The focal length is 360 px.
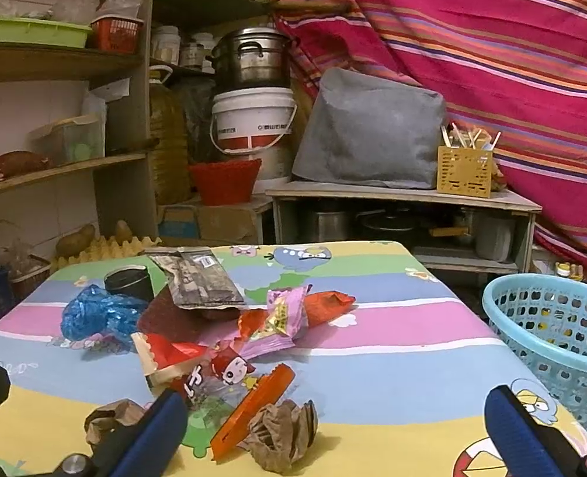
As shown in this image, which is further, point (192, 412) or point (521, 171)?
point (521, 171)

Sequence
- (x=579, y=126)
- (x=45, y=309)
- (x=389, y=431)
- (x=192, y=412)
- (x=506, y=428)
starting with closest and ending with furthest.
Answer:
(x=506, y=428), (x=389, y=431), (x=192, y=412), (x=45, y=309), (x=579, y=126)

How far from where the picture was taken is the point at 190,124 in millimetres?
1299

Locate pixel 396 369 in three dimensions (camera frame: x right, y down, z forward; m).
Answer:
(0.091, 0.117, 0.298)

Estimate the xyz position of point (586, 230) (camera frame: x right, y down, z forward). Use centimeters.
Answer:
(110.0, -7.0, 103.5)

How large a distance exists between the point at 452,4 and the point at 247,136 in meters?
0.899

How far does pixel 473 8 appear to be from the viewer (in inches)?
39.23

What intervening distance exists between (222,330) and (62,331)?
18.7 centimetres

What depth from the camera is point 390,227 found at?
40.10 inches

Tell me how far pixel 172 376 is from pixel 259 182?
1017 millimetres

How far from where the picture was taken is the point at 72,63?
74.5 centimetres

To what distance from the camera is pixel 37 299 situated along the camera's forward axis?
0.517m

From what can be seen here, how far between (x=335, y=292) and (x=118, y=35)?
2.995 feet

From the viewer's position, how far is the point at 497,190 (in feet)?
3.302

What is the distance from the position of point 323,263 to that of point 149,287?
293 mm

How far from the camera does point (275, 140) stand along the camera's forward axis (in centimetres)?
120.8

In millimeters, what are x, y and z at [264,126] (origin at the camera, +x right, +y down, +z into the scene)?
(-104, -379, 1182)

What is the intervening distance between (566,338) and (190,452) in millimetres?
526

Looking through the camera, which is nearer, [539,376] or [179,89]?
[539,376]

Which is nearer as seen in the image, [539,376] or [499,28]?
[539,376]

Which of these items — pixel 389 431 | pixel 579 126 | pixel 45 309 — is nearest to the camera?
pixel 389 431

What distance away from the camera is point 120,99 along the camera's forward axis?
96.1 cm

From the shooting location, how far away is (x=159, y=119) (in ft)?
3.553
